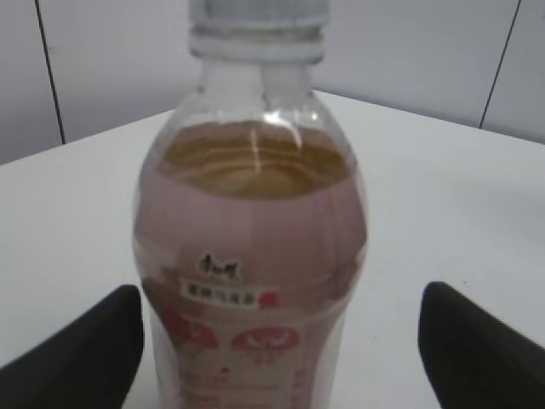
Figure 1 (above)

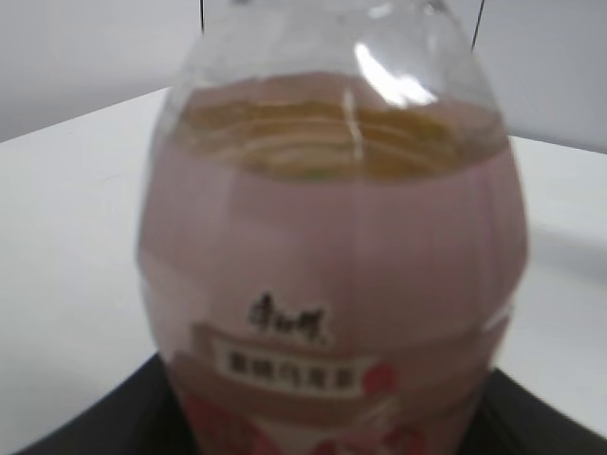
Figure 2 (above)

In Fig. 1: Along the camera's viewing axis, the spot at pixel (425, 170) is 481 mm out.
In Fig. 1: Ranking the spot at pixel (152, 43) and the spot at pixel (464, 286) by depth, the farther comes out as the spot at pixel (152, 43).
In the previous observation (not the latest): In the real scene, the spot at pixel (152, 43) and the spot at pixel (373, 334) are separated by 550 mm, point to point.
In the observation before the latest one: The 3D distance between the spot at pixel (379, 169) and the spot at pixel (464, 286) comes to 191 mm.
